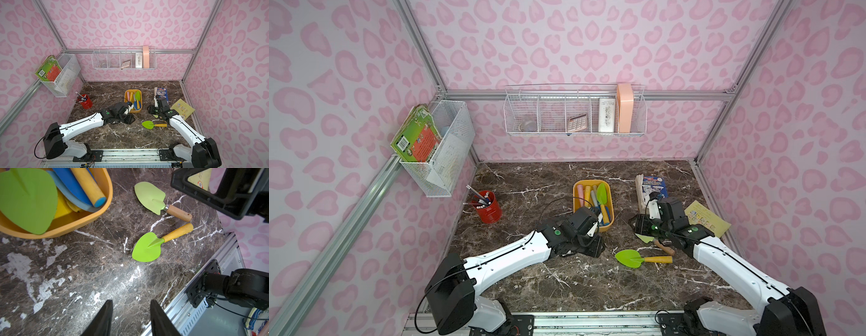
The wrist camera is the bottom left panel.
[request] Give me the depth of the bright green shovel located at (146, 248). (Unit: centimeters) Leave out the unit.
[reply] 24.8
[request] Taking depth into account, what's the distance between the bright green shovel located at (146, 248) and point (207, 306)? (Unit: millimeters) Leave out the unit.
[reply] 343
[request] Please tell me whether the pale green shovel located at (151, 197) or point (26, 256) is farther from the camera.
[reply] pale green shovel located at (151, 197)
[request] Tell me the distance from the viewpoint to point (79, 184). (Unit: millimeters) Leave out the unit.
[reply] 162
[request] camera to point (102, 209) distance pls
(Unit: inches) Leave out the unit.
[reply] 6.0
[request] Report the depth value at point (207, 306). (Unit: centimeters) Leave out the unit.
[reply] 36.0
